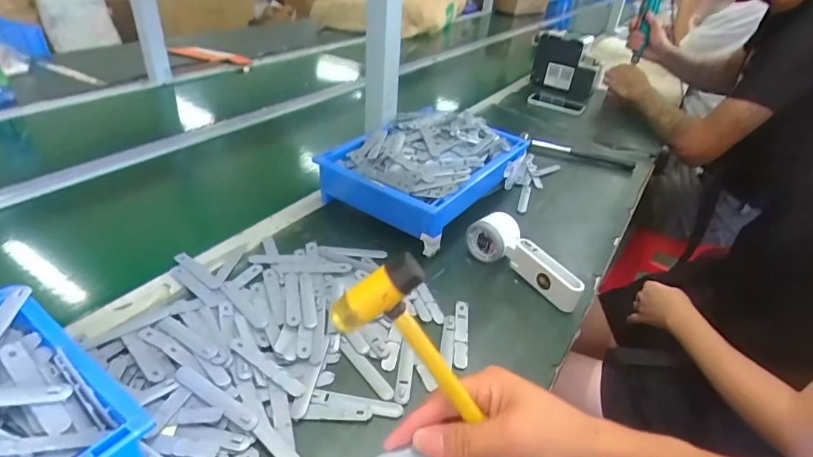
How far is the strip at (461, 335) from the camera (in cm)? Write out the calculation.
Opposite edges: (462, 301), (460, 369)
True span: about 7.7 cm
Span in the image = sqrt((462 - 460)^2 + (369 - 301)^2) = 68 px
Focal length: about 450 px
Distance from the camera = focal length * true span / span in the image = 450 * 7.7 / 68 = 51.0 cm
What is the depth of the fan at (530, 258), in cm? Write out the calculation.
Opposite edges: (471, 224), (583, 291)
True span: about 17.2 cm
Span in the image = sqrt((583 - 471)^2 + (291 - 224)^2) = 131 px
Distance from the camera = focal length * true span / span in the image = 450 * 17.2 / 131 = 59.1 cm
